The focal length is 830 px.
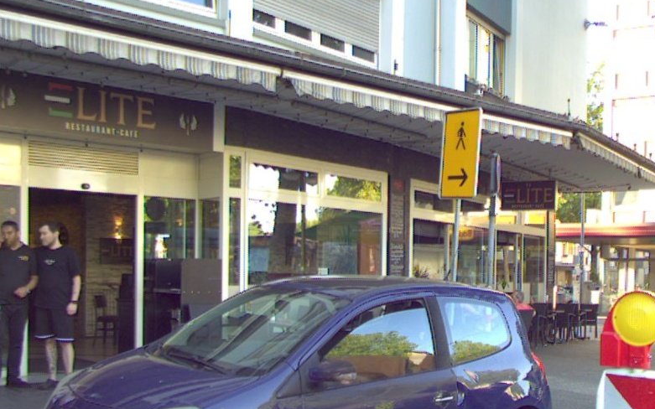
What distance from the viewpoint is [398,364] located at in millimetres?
5631

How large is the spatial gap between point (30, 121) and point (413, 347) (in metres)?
5.87

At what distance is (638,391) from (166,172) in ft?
22.3

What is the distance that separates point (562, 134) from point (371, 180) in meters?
3.20

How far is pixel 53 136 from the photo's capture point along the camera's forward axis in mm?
10550

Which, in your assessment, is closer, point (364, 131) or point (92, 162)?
point (92, 162)

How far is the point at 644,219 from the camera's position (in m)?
31.7

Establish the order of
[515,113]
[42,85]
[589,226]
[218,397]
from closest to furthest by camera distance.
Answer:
[218,397] < [42,85] < [515,113] < [589,226]

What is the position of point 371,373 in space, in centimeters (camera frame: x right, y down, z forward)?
(31, 114, 575)

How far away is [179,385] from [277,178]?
8.06m

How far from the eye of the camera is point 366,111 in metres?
11.9

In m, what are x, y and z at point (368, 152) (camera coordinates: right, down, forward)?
(0.67, -0.80, 13.40)

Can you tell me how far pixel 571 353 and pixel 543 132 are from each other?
4693 millimetres

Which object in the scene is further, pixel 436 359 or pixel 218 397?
pixel 436 359

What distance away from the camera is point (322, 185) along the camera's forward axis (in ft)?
41.1

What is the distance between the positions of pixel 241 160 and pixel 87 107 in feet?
7.07

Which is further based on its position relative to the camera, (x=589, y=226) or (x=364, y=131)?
(x=589, y=226)

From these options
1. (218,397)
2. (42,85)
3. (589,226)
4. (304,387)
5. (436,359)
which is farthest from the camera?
(589,226)

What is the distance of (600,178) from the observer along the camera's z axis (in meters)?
19.6

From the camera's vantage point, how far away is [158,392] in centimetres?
440

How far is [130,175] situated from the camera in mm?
11117

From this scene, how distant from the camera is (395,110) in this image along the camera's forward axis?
10.1 metres

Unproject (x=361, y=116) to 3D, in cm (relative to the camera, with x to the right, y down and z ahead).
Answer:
(49, -118, 1194)
